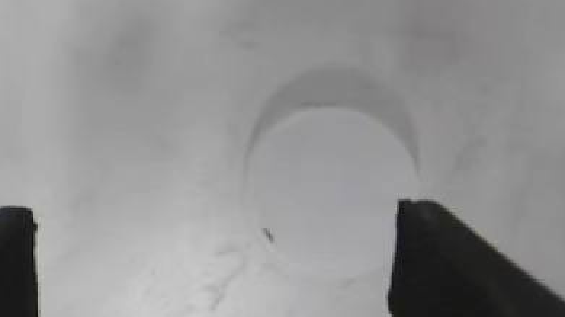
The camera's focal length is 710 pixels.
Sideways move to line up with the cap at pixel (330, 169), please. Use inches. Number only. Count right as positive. +1.0
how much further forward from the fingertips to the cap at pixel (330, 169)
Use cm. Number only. 3.2
